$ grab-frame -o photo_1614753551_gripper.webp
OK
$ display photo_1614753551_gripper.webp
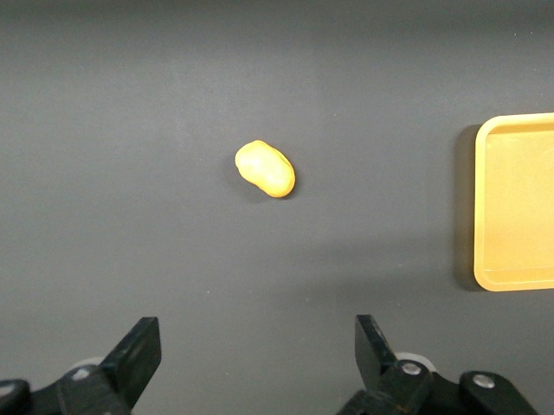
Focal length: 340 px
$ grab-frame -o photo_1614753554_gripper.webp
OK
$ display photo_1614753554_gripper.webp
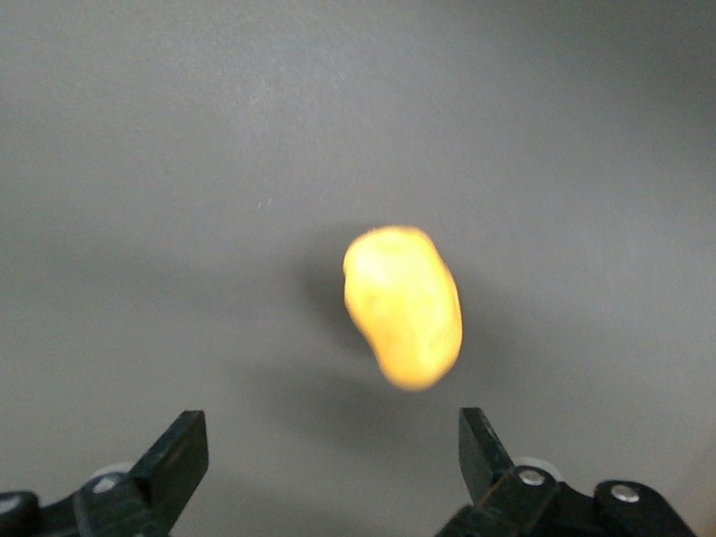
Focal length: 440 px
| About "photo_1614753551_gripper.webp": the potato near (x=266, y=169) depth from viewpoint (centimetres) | 45.6 |
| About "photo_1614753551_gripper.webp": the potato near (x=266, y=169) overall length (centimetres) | 9.1 |
